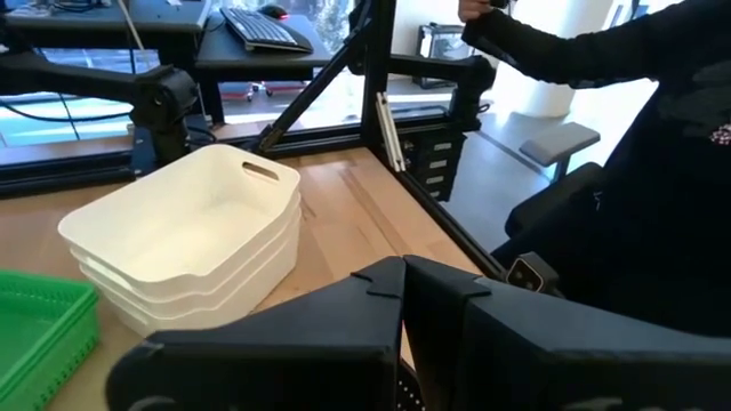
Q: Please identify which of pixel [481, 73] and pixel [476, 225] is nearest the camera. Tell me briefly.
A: Should be pixel [481, 73].
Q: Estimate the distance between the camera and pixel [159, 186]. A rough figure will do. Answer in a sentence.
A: Its depth is about 0.42 m.
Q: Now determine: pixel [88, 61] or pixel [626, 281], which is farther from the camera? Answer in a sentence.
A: I think pixel [88, 61].
